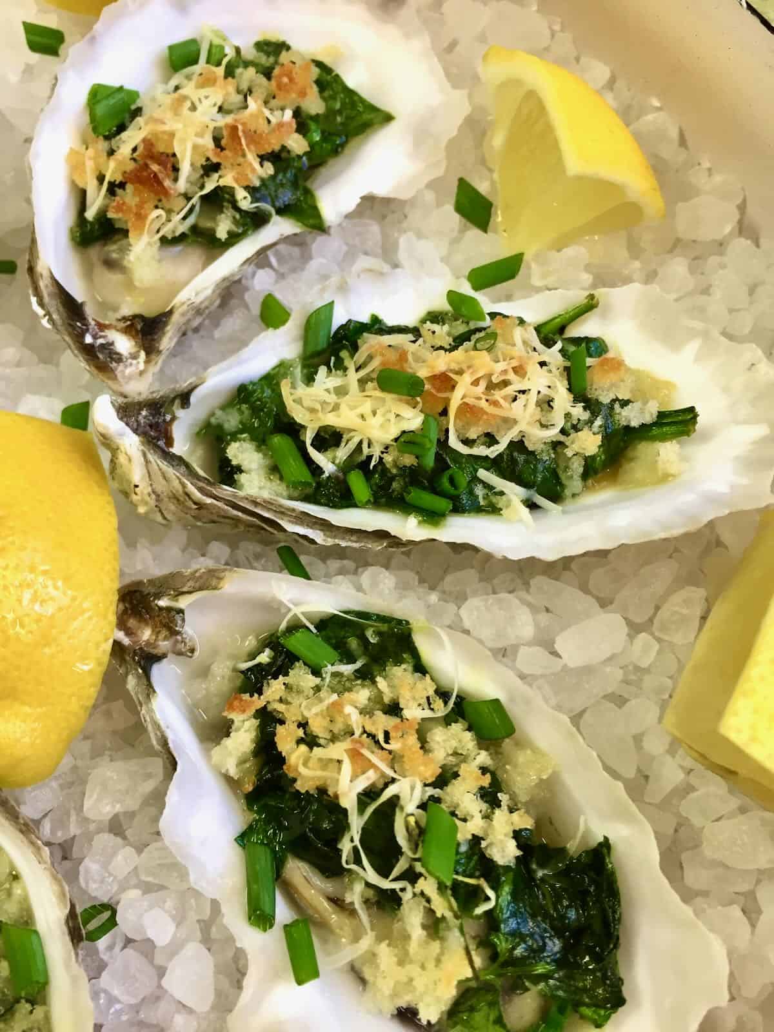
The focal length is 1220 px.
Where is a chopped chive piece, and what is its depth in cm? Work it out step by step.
Location: (260, 885)
Opposite edges: (257, 842), (264, 931)
Span in the image = √((264 − 257)² + (931 − 842)²) = 89 px
Actual span ≈ 1.3 cm
Distance from the camera = focal length × actual span ÷ span in the image = 1220 × 1.3 ÷ 89 = 17.8 cm
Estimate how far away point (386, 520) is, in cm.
19.6
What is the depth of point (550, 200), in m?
0.213
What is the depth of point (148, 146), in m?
0.202
